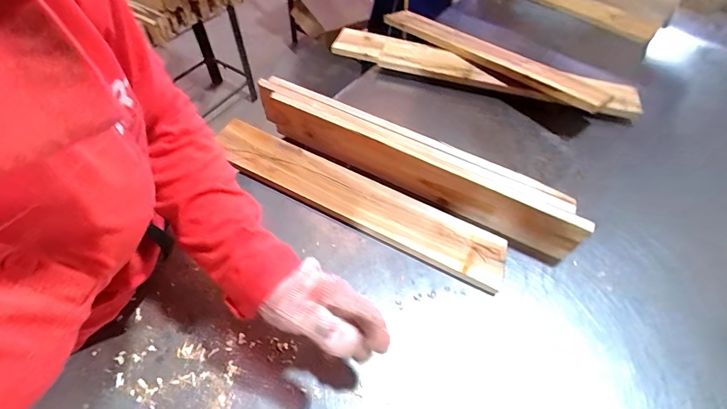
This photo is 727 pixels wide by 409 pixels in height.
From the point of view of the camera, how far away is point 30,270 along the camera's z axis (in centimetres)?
18.9

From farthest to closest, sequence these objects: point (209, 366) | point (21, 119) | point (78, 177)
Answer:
1. point (209, 366)
2. point (78, 177)
3. point (21, 119)

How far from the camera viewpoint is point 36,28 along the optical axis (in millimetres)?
141

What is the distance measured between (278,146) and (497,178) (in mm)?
348

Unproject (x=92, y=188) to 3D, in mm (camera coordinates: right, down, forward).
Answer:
(-153, -9, 211)

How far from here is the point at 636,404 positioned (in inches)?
16.52

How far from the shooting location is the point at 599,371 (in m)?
0.444

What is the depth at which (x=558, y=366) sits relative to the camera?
0.449 meters

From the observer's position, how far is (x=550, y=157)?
2.054 ft

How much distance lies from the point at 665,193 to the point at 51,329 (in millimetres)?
786

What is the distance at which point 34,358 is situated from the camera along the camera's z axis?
0.634ft

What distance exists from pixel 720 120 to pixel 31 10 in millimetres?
985

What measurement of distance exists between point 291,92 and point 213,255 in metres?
0.343

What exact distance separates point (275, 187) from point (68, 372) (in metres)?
0.330

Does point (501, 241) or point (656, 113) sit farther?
point (656, 113)

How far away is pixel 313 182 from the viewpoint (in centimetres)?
57.8

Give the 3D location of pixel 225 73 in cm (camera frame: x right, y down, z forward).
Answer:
(-68.8, -65.5, 186.2)

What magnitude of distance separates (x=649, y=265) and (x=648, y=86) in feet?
1.333

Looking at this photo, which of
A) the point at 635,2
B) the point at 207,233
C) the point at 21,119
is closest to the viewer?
the point at 21,119

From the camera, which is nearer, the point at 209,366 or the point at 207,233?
the point at 207,233

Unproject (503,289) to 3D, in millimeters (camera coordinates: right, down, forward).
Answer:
(184, 111, 489)

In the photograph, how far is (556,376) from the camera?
0.443 meters

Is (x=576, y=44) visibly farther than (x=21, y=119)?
Yes
